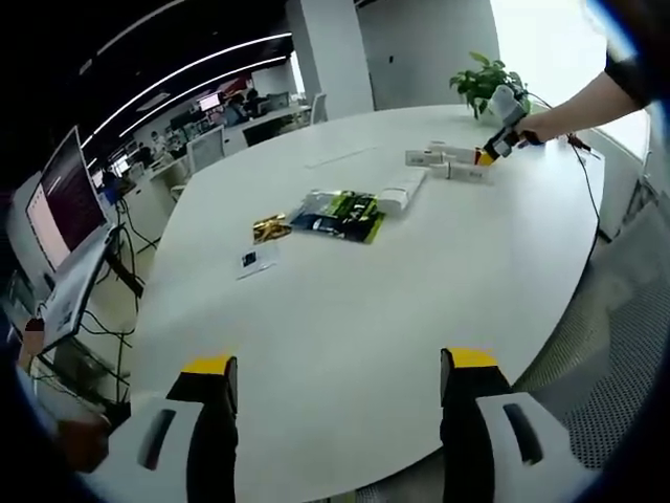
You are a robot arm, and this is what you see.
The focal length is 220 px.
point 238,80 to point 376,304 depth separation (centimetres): 349
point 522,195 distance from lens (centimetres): 31
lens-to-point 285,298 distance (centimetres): 25
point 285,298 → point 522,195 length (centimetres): 46
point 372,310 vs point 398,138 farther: point 398,138
